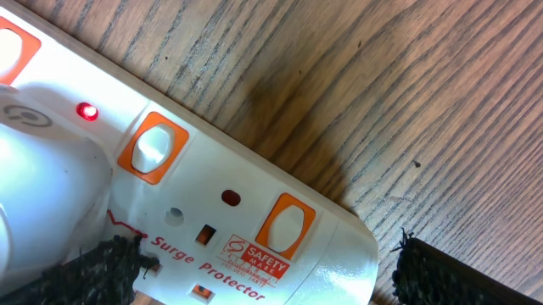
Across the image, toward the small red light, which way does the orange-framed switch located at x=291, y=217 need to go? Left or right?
left
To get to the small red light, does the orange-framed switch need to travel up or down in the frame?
up
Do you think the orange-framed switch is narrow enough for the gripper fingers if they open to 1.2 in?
Yes
